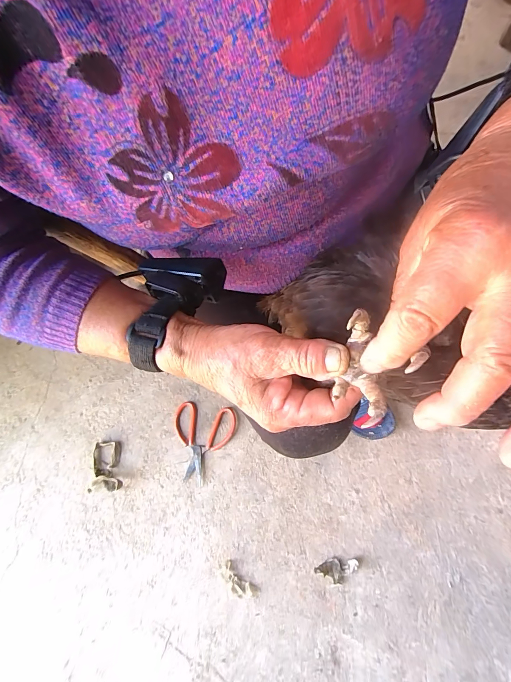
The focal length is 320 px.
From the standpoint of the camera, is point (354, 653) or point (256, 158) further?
point (354, 653)

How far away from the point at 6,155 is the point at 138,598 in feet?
2.457

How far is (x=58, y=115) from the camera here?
16.1 centimetres

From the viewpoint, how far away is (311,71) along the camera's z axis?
0.160 metres

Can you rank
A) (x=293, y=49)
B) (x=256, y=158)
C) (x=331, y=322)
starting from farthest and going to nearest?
(x=331, y=322), (x=256, y=158), (x=293, y=49)

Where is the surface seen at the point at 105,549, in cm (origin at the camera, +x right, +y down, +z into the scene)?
(-30.4, 42.1, 65.0)

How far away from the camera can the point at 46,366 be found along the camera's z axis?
797 mm

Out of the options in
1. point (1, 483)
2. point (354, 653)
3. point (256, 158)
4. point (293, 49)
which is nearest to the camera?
point (293, 49)

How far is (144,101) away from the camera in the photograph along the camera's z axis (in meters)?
0.159

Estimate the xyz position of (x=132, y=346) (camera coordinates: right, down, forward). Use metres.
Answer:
(-0.089, 0.004, 0.231)

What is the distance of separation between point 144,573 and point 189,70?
0.779 metres

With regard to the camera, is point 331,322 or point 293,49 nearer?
point 293,49

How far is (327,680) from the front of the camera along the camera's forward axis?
55.7cm

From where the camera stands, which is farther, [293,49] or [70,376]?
[70,376]

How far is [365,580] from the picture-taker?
604 mm

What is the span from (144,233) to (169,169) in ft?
0.169

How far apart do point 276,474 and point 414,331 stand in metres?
0.607

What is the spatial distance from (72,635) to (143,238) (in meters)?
0.771

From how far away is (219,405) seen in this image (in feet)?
2.406

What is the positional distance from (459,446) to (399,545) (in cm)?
23.7

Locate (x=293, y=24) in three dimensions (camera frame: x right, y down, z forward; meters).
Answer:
(0.017, -0.143, 0.145)

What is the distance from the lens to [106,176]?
18.4 cm

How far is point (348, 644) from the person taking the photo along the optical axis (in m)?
0.572
